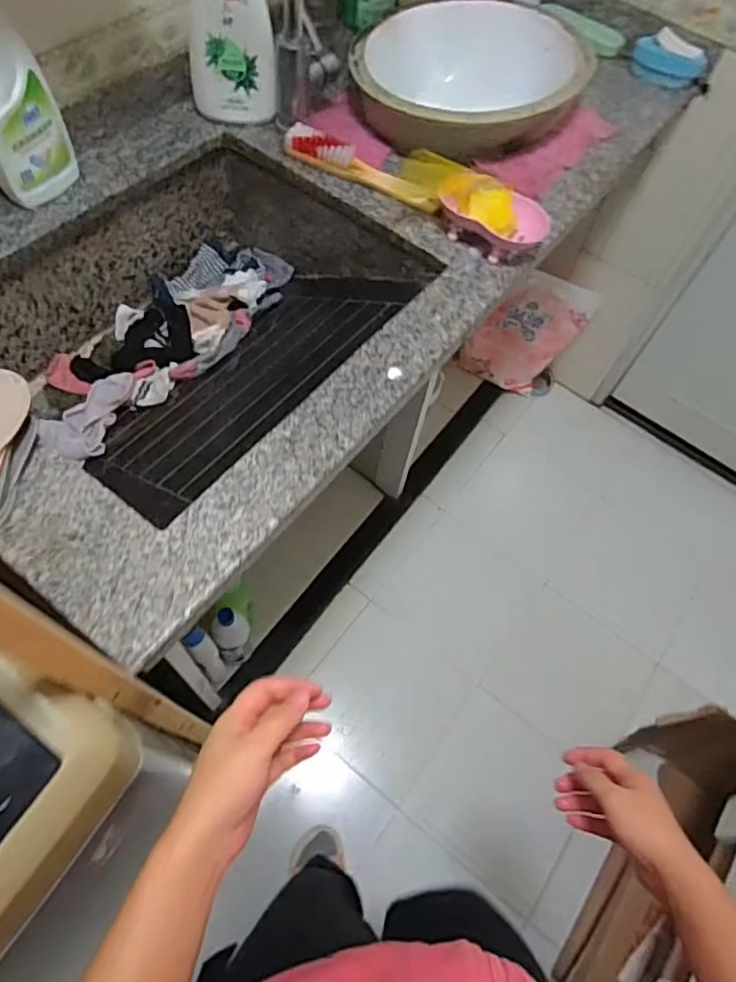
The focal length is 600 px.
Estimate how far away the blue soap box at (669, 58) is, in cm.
103.9
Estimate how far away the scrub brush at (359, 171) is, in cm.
83.2
